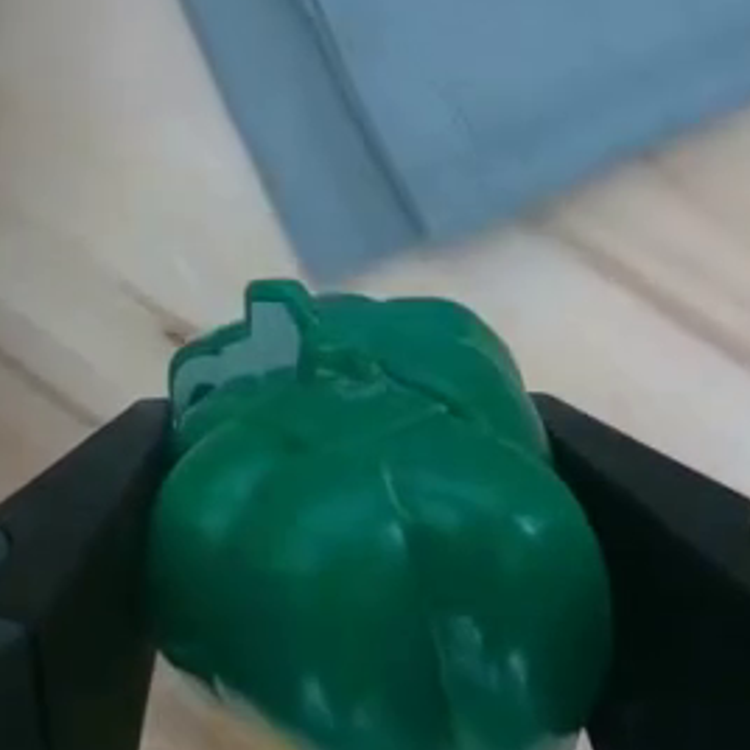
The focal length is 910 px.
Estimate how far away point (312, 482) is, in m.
0.078
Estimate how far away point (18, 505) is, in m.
0.076
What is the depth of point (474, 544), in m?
0.073
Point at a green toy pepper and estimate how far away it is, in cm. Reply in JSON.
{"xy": [379, 575], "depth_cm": 7.2}
